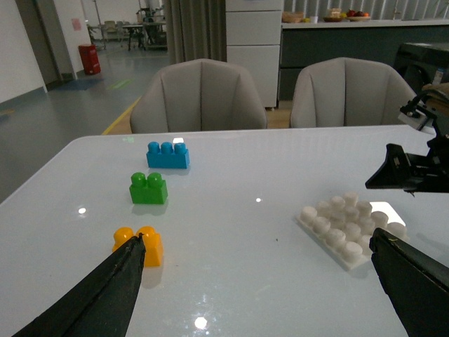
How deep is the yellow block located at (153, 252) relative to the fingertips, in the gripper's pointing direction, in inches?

8.4 in

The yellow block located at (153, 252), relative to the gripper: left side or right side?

Left

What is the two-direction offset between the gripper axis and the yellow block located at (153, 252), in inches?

4.3 in left; 9.1 in down

